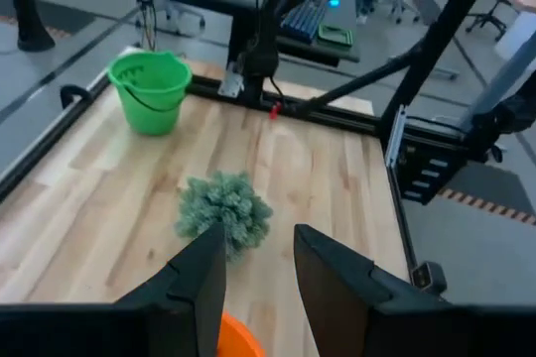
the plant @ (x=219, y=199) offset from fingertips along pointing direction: 12.9 in
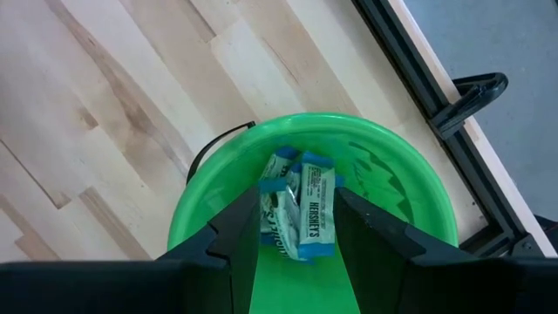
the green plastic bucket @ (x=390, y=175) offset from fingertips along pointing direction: 3.1 in
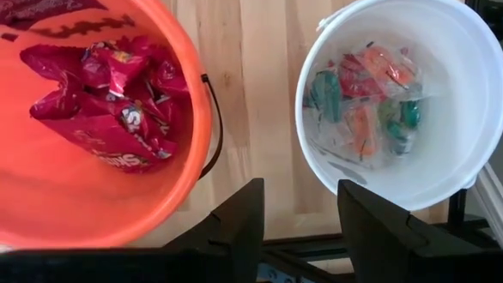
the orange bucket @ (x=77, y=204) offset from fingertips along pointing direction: 2.8 in
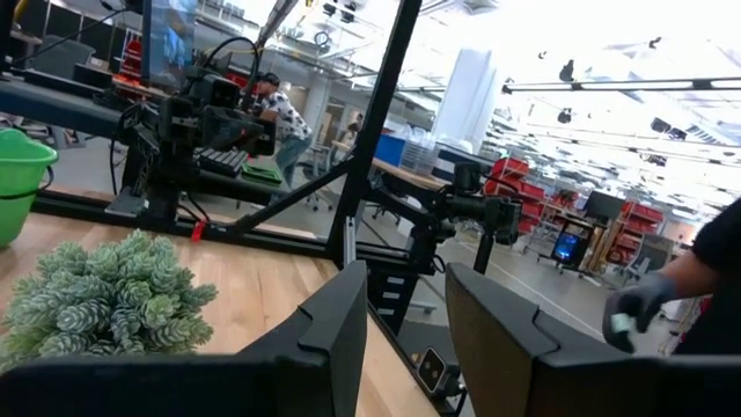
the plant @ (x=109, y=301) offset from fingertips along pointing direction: 5.4 in
